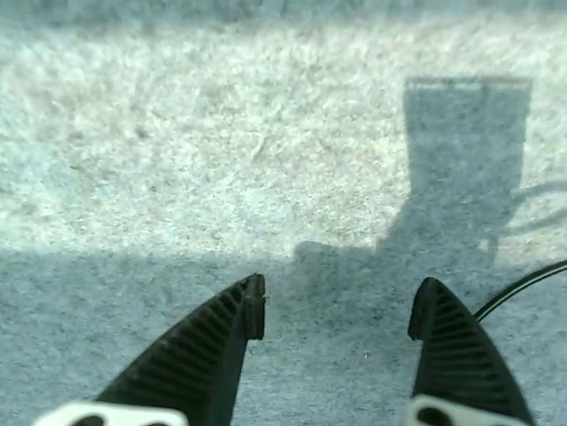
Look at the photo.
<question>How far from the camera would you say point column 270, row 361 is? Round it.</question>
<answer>about 0.21 m</answer>
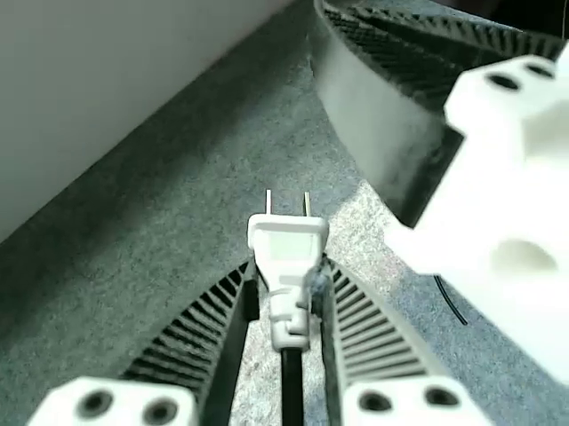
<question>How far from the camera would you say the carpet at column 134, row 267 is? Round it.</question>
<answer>about 0.40 m</answer>
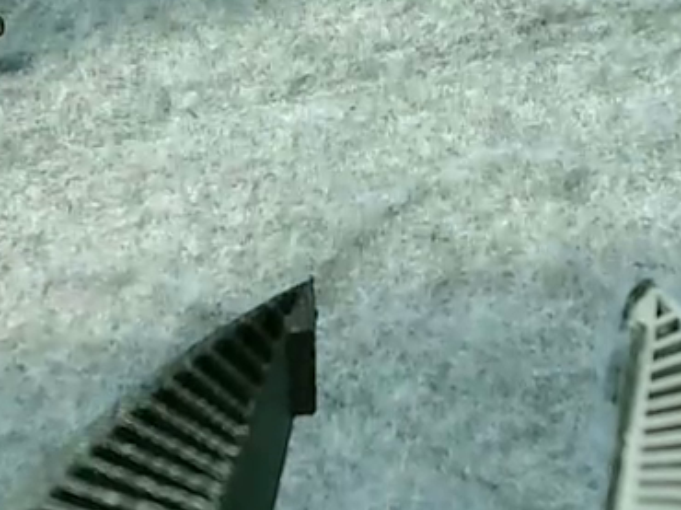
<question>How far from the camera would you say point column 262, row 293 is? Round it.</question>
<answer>about 0.17 m</answer>
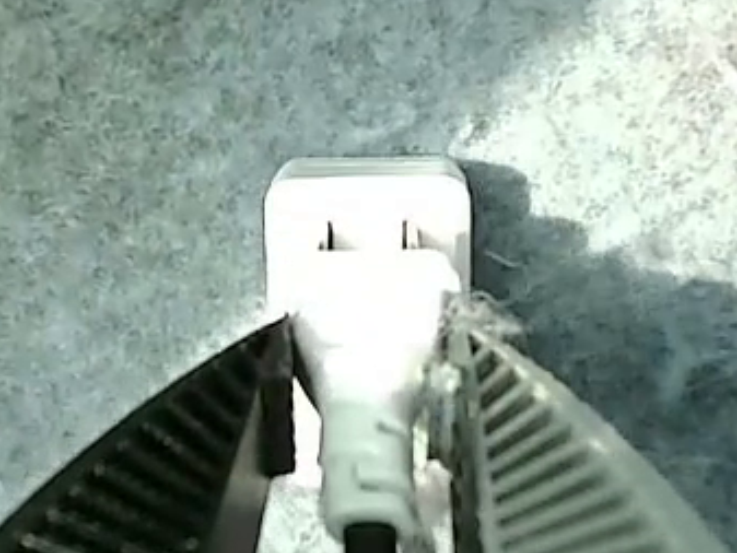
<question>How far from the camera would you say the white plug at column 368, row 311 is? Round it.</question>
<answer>about 0.13 m</answer>
